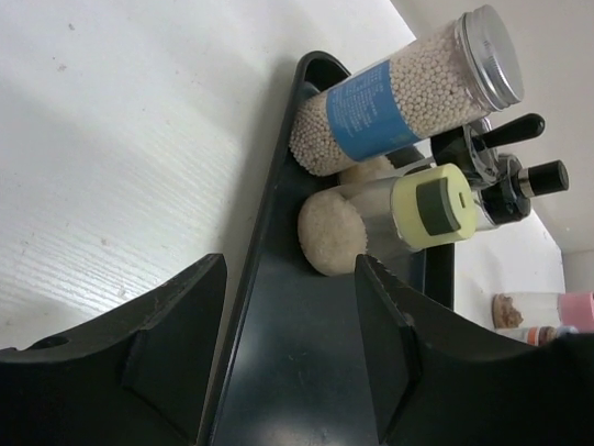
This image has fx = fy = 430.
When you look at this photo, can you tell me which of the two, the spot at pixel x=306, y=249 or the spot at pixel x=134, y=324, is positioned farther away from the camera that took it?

the spot at pixel x=306, y=249

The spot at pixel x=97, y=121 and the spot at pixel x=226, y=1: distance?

roughly 146 millimeters

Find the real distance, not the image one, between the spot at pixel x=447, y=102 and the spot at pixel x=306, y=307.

roughly 157 millimeters

